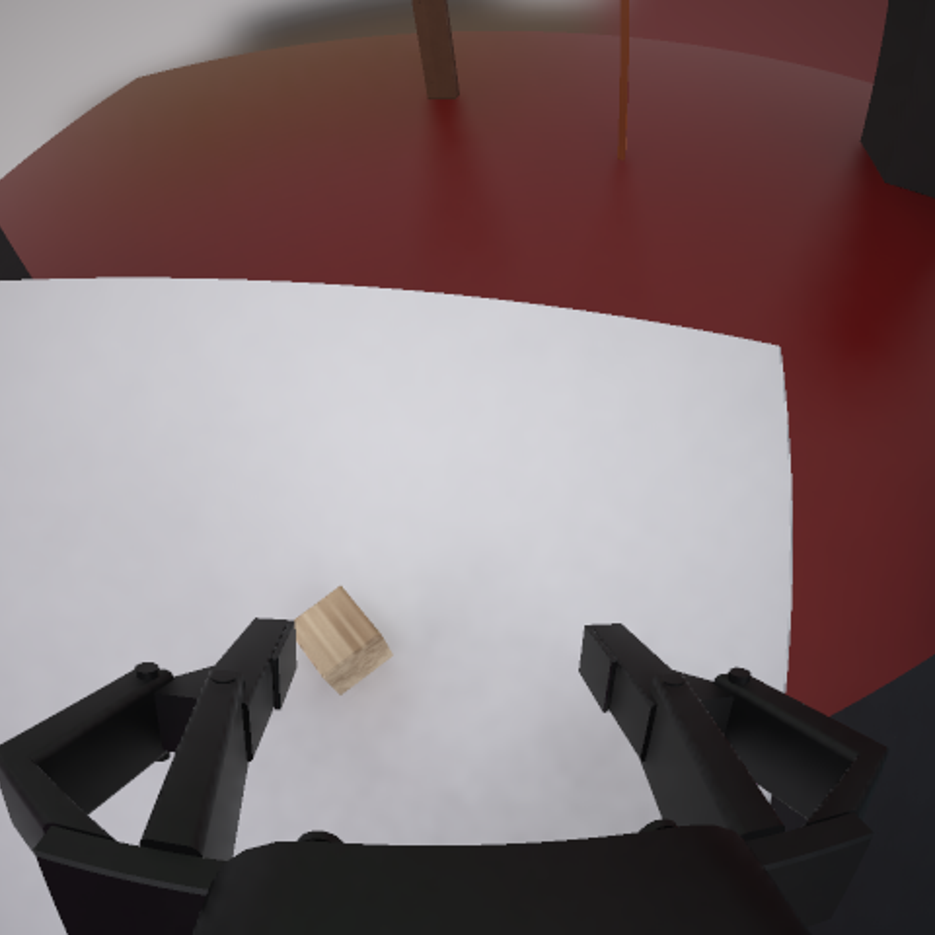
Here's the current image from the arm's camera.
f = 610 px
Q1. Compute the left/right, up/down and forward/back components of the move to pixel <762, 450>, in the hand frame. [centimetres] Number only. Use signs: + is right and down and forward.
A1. +15.0, -3.8, +10.4

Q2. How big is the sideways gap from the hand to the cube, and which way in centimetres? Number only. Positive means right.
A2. -2.9

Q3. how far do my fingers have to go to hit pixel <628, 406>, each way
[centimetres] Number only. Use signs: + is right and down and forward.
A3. +9.3, -5.5, +13.3

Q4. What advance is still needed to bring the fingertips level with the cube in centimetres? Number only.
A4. 5.5

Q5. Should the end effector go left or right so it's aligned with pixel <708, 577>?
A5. right

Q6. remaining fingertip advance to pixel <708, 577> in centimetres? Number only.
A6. 7.1

